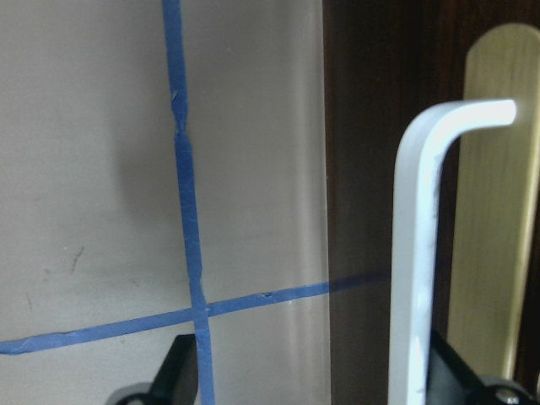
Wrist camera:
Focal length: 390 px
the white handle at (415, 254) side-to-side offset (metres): right by 0.04
